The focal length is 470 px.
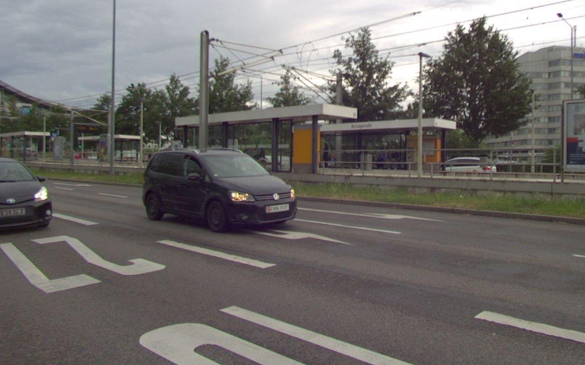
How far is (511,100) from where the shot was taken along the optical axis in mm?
36145

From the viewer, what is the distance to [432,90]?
38.5 m

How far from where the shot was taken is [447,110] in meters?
37.4

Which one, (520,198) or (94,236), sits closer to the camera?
(94,236)

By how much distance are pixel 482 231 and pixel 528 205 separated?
147 inches

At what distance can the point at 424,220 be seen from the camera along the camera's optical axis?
34.3ft

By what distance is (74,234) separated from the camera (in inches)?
385

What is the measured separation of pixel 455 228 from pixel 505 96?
109ft

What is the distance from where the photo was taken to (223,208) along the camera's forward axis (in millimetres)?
9619

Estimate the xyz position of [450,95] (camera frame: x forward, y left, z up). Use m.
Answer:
(35.97, -12.43, 6.67)

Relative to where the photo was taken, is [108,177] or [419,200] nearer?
[419,200]

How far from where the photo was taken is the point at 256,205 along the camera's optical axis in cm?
993

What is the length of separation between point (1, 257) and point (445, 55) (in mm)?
38187

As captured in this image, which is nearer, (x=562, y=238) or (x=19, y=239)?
(x=562, y=238)

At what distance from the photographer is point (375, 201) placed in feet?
44.4

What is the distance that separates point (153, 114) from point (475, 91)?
4531 centimetres

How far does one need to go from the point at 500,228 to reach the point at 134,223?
789 cm

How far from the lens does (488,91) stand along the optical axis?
120 feet

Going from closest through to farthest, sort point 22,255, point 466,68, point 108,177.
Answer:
point 22,255 → point 108,177 → point 466,68

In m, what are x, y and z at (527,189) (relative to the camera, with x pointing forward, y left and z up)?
(12.58, -6.49, -0.19)

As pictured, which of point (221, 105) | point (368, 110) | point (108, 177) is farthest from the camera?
point (221, 105)

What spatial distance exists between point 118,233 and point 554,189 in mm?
10655

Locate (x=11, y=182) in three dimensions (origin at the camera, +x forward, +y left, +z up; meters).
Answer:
(10.92, 6.10, 0.03)
